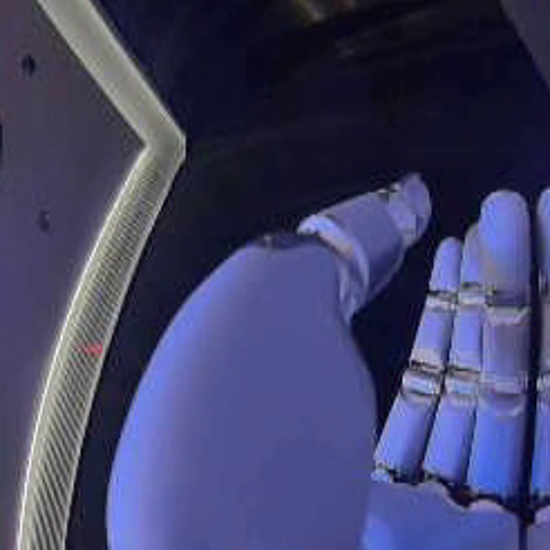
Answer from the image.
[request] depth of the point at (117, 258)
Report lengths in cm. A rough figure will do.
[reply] I'd estimate 177 cm.
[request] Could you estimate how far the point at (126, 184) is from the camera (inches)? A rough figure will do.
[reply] 75 in, roughly.
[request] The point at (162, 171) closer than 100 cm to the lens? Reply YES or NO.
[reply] NO
